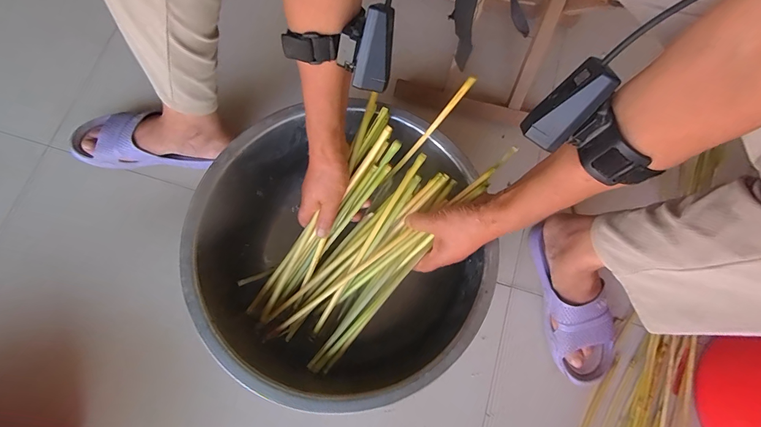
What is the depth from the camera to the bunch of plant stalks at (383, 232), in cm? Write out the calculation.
Edge pixels: (475, 77), (261, 324)
Actual size across the view ≈ 41.2 cm
Size in the image = √((475 - 261)² + (324 - 77)²) = 327 px
Focal length ≈ 360 px
Distance from the camera = focal length × actual size / size in the image = 360 × 41.2 / 327 = 45.4 cm
